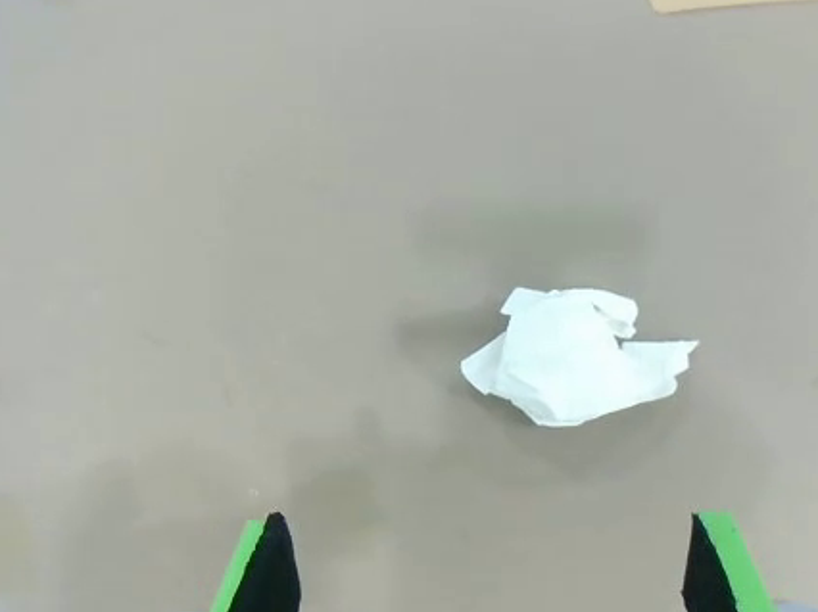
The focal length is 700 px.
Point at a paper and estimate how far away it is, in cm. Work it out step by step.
Location: (559, 363)
Opposite edges: (540, 425), (615, 293)
Apparent size = sqrt((615 - 540)^2 + (425 - 293)^2) = 152 px
Physical size ≈ 4.9 cm
Depth = focal length * physical size / apparent size = 700 * 4.9 / 152 = 22.6 cm
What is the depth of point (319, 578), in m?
0.240
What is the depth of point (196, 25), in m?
0.240
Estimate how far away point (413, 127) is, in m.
0.240
